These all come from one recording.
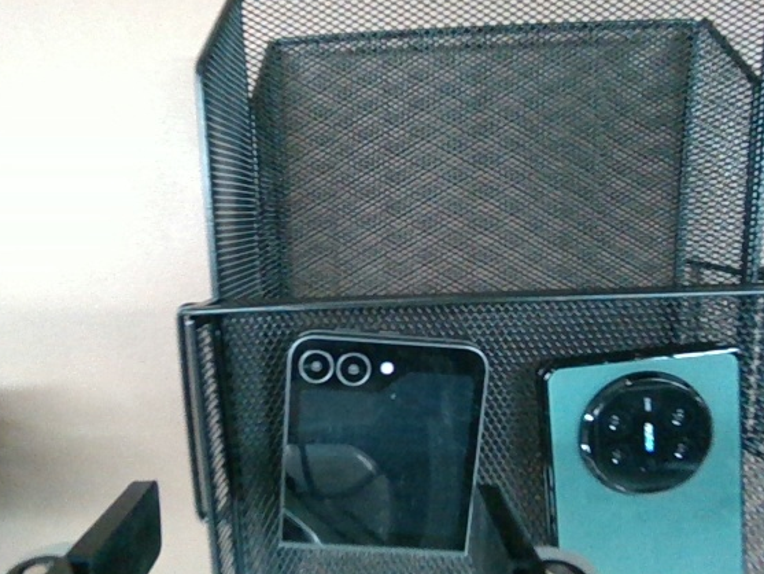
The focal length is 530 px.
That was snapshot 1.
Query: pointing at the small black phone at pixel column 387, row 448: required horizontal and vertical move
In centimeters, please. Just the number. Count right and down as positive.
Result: 2.3, -0.2
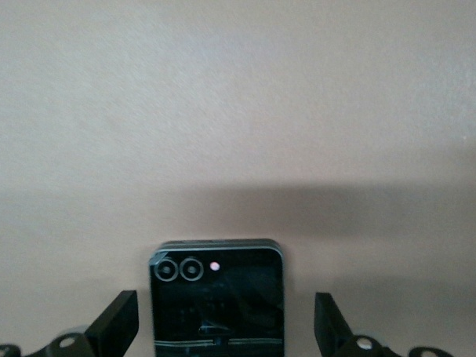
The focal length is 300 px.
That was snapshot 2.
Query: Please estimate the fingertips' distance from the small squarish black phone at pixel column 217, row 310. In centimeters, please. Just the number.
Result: 0.8
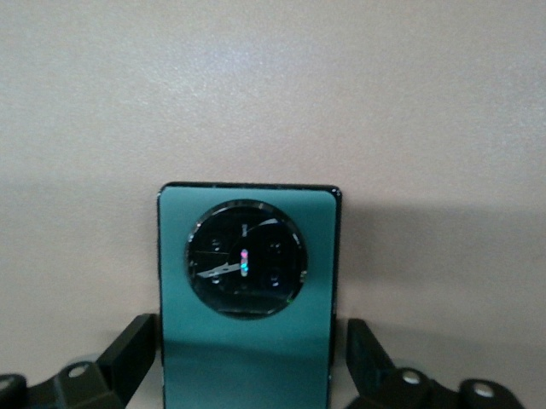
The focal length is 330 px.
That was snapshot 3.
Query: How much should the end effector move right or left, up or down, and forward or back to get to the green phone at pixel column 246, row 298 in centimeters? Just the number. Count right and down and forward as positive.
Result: -0.1, -2.8, -3.4
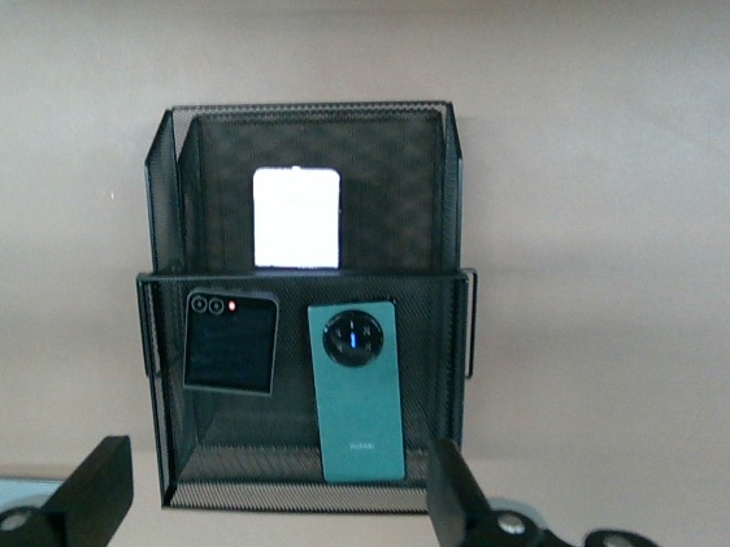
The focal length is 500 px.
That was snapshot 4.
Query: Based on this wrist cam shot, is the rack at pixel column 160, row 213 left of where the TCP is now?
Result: yep
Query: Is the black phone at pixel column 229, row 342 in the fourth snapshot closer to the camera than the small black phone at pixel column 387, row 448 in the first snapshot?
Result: nope
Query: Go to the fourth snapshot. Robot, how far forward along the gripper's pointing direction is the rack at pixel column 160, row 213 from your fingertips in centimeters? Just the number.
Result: 25.9
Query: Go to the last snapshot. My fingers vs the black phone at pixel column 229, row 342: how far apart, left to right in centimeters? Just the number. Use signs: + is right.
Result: -5.8
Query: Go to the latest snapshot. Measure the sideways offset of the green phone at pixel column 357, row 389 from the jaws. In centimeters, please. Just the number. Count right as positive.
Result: 4.5
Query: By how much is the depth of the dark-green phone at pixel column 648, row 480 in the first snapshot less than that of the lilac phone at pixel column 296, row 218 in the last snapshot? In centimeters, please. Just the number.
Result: 32.2
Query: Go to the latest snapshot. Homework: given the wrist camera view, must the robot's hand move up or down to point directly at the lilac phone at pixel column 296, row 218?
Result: up
